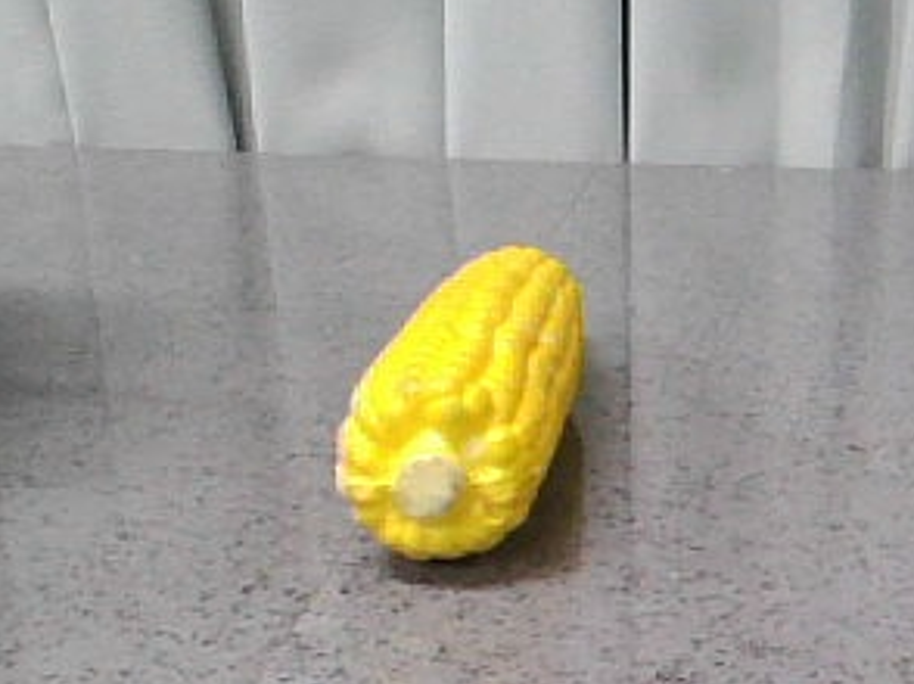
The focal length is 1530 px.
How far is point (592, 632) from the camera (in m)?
0.330
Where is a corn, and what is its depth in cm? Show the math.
Pixel: (449, 433)
Edge pixels: (375, 360), (557, 440)
Span in the image = sqrt((557 - 375)**2 + (440 - 360)**2) = 199 px
Real span ~ 4.6 cm
Distance from the camera = focal length * real span / span in the image = 1530 * 4.6 / 199 = 35.4 cm
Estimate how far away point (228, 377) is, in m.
0.478
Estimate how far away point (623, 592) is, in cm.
34.8
